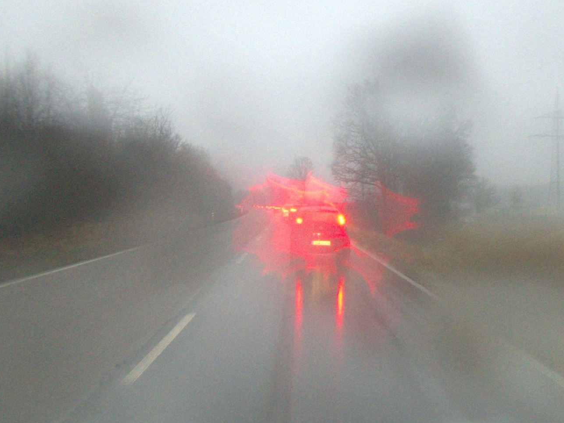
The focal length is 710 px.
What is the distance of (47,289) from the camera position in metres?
12.1

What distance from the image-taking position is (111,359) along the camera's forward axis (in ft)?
23.7

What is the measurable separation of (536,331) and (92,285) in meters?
8.02

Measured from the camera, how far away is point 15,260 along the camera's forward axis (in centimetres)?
1862

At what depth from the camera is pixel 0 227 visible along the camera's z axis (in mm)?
24516

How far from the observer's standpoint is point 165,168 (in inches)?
2161

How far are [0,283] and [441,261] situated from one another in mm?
9537

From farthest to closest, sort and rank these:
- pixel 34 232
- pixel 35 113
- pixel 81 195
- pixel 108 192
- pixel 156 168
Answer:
pixel 156 168, pixel 108 192, pixel 81 195, pixel 35 113, pixel 34 232

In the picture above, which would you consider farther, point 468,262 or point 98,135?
point 98,135

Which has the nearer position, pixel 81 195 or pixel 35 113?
pixel 35 113

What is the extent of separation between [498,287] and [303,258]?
6022 millimetres

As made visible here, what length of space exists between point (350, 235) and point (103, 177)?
863 inches

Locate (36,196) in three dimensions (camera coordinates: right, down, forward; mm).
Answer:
(-9478, -553, 27971)

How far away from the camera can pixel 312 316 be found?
18340 mm

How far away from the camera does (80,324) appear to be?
9060 mm

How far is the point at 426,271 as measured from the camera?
1637cm

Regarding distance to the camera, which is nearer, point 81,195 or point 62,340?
point 62,340

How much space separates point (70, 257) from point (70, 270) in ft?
13.8

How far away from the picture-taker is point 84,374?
667 centimetres

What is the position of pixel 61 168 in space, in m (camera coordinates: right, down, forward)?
(-9.51, -1.78, 31.12)

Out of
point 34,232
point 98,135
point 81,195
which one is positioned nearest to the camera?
point 34,232

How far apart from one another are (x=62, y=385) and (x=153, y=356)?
113 cm

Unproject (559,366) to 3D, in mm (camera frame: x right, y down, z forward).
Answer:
(2719, 1447, 6827)
